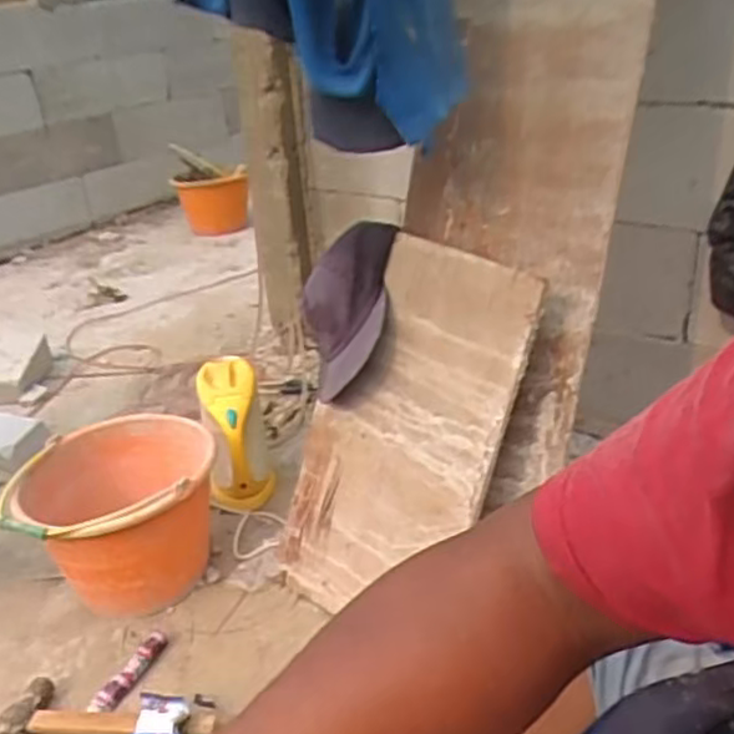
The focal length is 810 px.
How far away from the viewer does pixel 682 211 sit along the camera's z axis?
1.332 m

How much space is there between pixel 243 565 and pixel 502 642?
3.404 feet

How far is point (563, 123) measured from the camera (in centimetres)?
103.5

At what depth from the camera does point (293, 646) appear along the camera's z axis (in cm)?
120.2

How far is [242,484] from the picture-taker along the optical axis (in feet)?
4.816

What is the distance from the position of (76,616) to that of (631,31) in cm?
114.7

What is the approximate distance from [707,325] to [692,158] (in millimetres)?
317

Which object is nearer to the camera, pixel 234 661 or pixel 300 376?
pixel 234 661

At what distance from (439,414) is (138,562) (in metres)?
0.505

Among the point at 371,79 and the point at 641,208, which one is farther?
the point at 641,208

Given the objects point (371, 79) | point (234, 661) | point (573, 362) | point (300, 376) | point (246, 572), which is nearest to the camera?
point (371, 79)

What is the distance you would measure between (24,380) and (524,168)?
4.766ft

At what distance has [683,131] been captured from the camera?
1.231 m

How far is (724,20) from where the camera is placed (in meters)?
1.158

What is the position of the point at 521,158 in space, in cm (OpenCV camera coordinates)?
(20.0, -26.9, 105.6)

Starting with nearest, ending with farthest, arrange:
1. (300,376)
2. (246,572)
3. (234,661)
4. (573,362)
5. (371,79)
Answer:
1. (371,79)
2. (573,362)
3. (234,661)
4. (246,572)
5. (300,376)

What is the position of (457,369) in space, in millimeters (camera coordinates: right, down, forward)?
(120, 3, 1073)

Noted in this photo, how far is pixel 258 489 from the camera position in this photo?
4.897ft

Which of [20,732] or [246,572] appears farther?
[246,572]

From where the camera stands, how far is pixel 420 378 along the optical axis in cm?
111.8

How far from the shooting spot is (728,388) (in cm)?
30.8

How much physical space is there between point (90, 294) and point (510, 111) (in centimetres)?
203.4

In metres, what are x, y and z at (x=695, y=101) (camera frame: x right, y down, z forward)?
(0.490, -0.395, 1.215)
